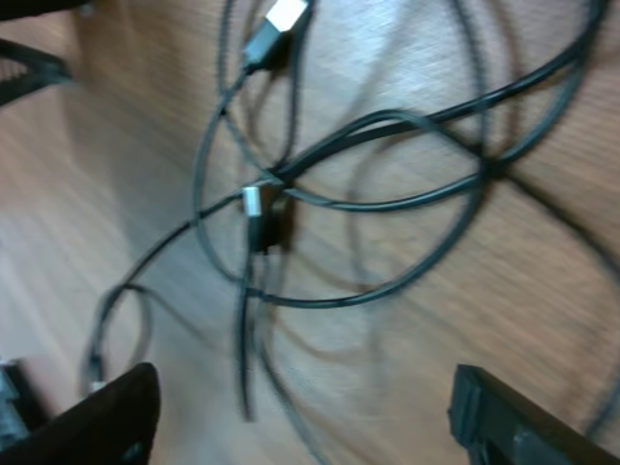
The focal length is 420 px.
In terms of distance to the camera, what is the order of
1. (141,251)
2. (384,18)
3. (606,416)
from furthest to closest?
(141,251), (384,18), (606,416)

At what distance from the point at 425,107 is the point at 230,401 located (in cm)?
18.2

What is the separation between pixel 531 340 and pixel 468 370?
1.95 inches

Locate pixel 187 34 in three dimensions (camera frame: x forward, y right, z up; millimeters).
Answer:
(204, -60, 97)

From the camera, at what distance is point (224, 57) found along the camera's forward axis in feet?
0.628

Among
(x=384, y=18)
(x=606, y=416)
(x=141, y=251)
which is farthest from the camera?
(x=141, y=251)

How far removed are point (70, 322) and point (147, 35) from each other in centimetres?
25.0

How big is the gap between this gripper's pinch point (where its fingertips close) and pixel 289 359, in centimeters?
10.5

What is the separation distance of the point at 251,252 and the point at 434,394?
95 mm

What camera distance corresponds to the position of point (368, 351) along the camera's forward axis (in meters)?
0.168

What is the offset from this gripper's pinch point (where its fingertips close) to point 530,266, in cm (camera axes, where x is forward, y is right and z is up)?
(3.1, 6.6, 2.4)

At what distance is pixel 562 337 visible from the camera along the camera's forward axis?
12.3 centimetres

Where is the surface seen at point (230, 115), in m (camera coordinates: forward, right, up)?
(0.195, -0.037, 0.054)

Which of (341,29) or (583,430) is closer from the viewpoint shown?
(583,430)

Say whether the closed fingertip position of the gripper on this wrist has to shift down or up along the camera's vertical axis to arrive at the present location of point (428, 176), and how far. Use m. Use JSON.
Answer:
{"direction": "up", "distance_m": 0.054}

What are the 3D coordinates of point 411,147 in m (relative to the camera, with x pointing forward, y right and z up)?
(0.143, 0.035, 0.029)

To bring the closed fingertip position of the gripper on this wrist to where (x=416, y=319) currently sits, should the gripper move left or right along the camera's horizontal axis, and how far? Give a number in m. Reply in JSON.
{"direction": "right", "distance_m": 0.038}

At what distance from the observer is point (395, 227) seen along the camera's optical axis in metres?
0.152

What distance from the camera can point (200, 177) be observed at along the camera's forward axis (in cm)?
21.5

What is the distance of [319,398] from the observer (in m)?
0.188

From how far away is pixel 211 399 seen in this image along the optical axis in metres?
0.241

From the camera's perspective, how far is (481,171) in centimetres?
12.9

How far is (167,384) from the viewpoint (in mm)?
269

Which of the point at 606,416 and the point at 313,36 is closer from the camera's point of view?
the point at 606,416

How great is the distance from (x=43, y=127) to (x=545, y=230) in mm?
353

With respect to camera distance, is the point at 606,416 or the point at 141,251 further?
the point at 141,251

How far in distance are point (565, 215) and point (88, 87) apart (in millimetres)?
281
